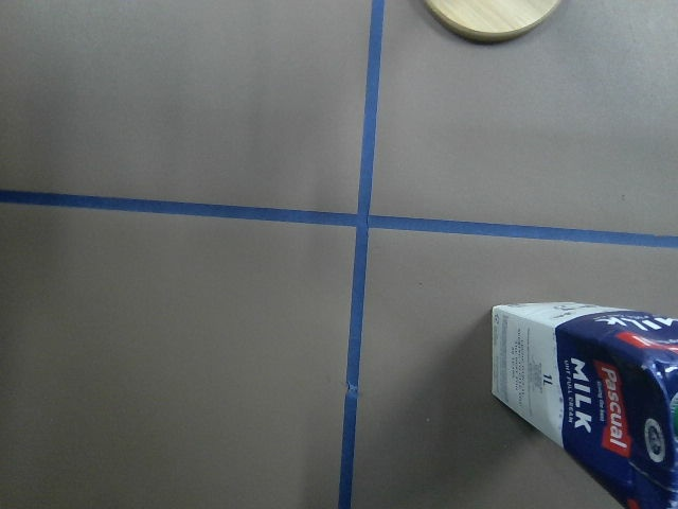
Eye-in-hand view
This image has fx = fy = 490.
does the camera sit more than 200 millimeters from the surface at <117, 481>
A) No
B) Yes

B)

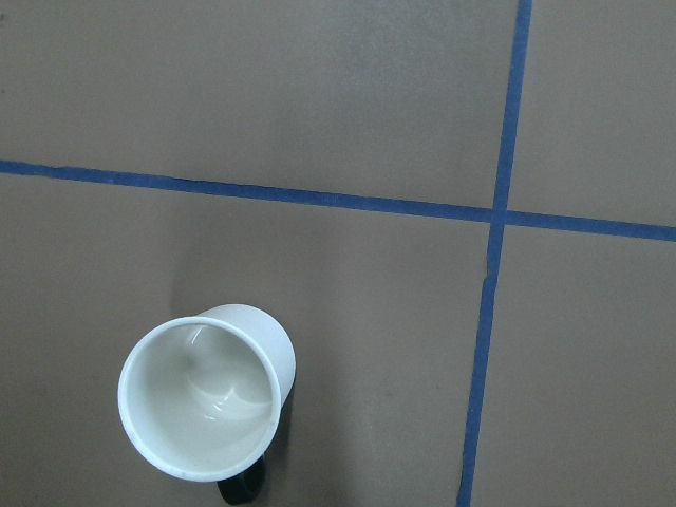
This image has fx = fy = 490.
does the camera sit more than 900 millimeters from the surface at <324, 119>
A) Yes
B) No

B)

